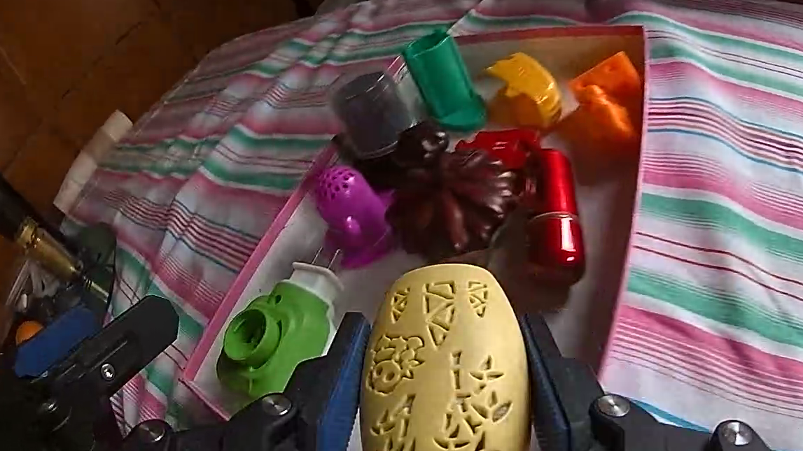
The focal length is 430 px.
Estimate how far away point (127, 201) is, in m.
0.453
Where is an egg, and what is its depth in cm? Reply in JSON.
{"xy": [445, 378], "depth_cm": 9.1}
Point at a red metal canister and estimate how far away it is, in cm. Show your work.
Pixel: (554, 236)
Opposite edges: (531, 217), (578, 216)
Apparent span = √((578 - 531)² + (217 - 216)²) = 47 px
True span ≈ 2.0 cm
Distance = focal length × true span / apparent span = 430 × 2.0 / 47 = 18.3 cm
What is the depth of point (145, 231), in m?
0.387
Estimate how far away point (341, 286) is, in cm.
21.2
